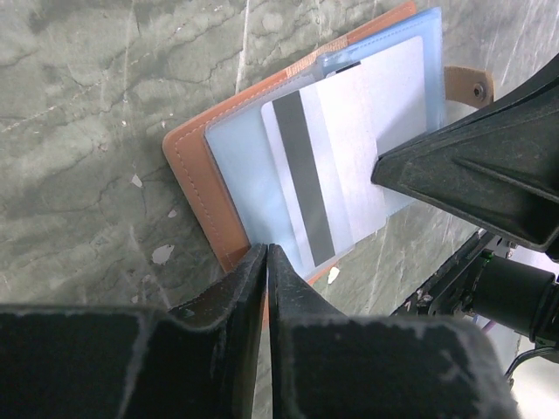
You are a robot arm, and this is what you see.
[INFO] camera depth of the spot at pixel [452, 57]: 231 millimetres
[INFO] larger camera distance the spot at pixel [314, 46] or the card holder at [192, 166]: the spot at pixel [314, 46]
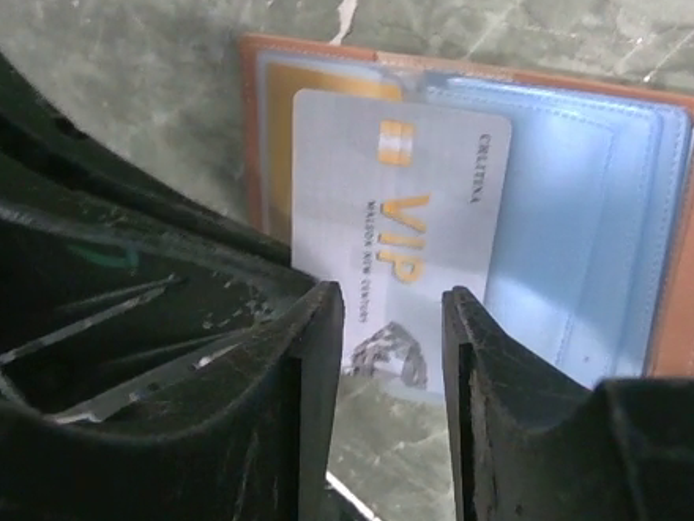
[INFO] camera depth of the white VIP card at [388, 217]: 166 millimetres
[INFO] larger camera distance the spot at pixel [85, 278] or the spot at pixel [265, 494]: the spot at pixel [85, 278]
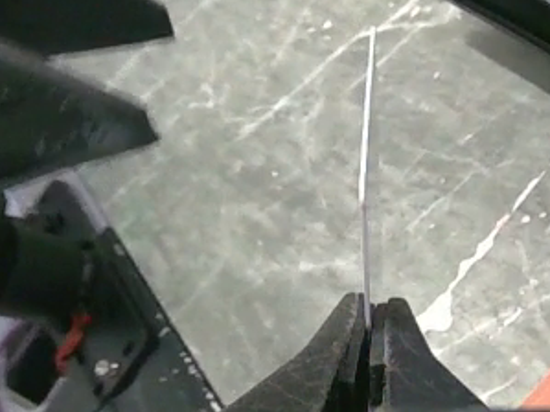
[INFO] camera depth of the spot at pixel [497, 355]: 322 millimetres
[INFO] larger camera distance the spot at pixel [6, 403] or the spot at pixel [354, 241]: the spot at pixel [6, 403]
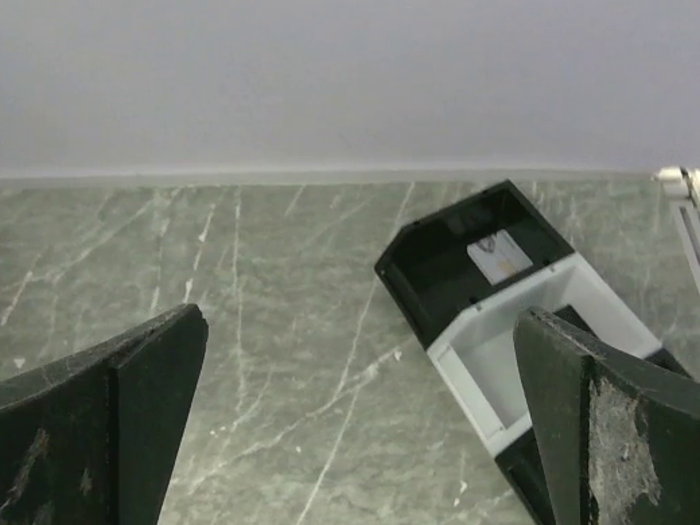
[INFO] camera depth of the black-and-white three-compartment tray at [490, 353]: 568 millimetres
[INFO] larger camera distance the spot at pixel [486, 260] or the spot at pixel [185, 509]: the spot at pixel [486, 260]
